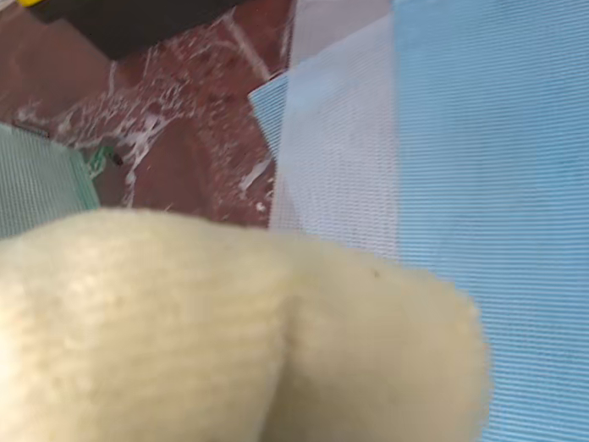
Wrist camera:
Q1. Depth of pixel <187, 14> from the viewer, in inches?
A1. 20.1in.

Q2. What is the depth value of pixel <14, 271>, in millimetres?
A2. 70mm.

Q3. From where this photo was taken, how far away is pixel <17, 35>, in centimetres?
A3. 61.8cm.

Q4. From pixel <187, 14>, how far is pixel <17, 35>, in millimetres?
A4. 261mm.

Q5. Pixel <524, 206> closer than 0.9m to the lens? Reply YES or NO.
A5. YES.

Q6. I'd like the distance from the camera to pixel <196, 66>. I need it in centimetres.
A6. 52.2cm.

